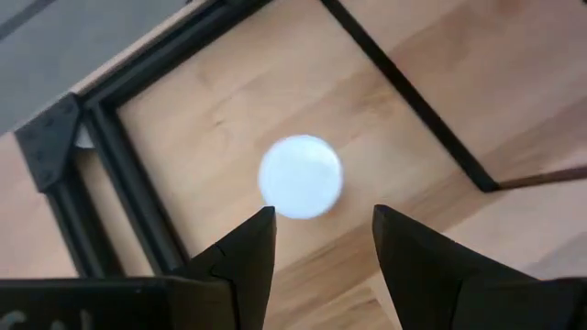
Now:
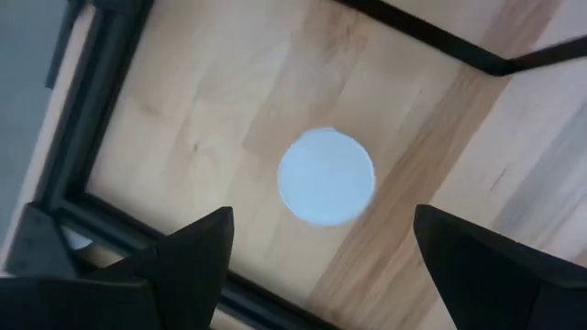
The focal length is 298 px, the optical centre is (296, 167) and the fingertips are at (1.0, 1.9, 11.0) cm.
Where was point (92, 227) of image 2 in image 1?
[102, 137]
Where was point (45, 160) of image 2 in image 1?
[103, 73]
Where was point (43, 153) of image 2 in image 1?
[106, 68]
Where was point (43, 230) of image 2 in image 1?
[67, 117]
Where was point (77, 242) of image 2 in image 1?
[83, 141]
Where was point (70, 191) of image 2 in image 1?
[105, 102]
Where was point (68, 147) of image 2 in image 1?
[128, 71]
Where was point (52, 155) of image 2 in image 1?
[111, 73]
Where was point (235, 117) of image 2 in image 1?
[261, 117]
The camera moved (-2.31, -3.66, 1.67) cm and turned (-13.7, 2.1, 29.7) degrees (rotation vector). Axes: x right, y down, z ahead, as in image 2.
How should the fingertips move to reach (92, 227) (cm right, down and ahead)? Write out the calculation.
Same point in image 1: (102, 137)
Lens distortion: small
With the camera's turn undone = (102, 137) rotated by (13.7, -2.1, -29.7) degrees = (77, 173)
Shift in y = 173 - 227 = -54 px
Pixels from centre = 173 - 167 = 6 px
Depth = (focal length * move down - pixels from centre * move ahead) / shift = (298 * (-3.66) - 6 * 1.67) / (-54) = (-1090.68 - 10.02) / (-54) = -1100.7 / (-54) = 20.4 cm
Right of the camera ~ -14.2 cm
Down from the camera ~ 4.2 cm
Offset = (right, down, depth) - fingertips = (-14.2, 4.2, 20.4) - (1.0, 1.9, 11.0) = (-15.2, 2.3, 9.4) cm
Would the fingertips close on that exact spot? no
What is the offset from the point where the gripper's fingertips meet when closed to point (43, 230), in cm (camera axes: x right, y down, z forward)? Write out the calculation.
Same point in image 1: (67, 117)
Lens distortion: small
With the camera's turn undone = (67, 117) rotated by (13.7, -2.1, -29.7) degrees = (32, 174)
Shift in y = 174 - 230 = -56 px
Pixels from centre = 174 - 167 = 7 px
Depth = (focal length * move down - pixels from centre * move ahead) / shift = (298 * (-3.66) - 7 * 1.67) / (-56) = (-1090.68 - 11.69) / (-56) = -1102.37 / (-56) = 19.7 cm
Right of the camera ~ -17.0 cm
Down from the camera ~ 4.2 cm
Offset = (right, down, depth) - fingertips = (-17.0, 4.2, 19.7) - (1.0, 1.9, 11.0) = (-18.0, 2.3, 8.7) cm
Would the fingertips close on that exact spot? no
